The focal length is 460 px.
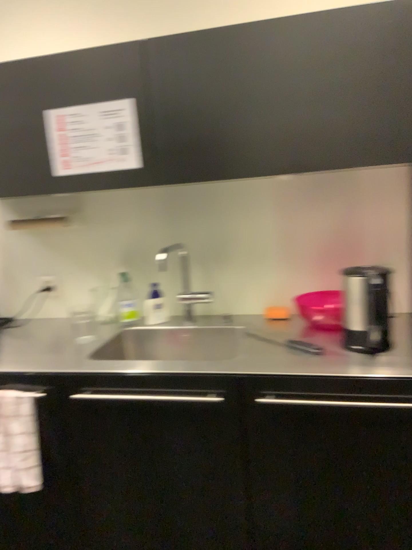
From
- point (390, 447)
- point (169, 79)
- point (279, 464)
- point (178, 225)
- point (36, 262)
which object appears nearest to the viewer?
point (390, 447)

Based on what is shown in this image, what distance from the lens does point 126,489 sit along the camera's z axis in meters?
1.44

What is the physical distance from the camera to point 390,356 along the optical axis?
4.29 feet

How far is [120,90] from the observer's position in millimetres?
1488

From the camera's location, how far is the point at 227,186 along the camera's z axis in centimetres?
181

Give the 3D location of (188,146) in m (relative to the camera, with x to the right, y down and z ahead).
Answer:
(-0.05, -0.39, 1.46)

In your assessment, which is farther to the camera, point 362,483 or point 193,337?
point 193,337

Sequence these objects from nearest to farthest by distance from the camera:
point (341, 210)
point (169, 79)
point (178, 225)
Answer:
point (169, 79) < point (341, 210) < point (178, 225)

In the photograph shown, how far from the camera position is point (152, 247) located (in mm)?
1913

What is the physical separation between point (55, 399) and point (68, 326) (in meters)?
0.69

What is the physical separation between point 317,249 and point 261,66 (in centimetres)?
72

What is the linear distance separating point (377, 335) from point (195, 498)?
0.74m

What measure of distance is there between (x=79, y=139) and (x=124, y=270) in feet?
1.99

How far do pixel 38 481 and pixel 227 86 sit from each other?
138cm

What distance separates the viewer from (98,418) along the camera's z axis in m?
1.40

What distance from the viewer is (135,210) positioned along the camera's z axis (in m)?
1.91

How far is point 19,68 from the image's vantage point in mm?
1519

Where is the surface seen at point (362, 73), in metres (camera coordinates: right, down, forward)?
(0.45, -0.56, 1.31)

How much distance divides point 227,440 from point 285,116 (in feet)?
3.20

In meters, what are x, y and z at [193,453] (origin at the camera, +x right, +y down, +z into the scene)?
(-0.04, 0.55, 1.37)

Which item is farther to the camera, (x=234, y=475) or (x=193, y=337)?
(x=193, y=337)

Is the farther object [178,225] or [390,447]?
[178,225]

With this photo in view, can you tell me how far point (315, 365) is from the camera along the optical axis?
128cm
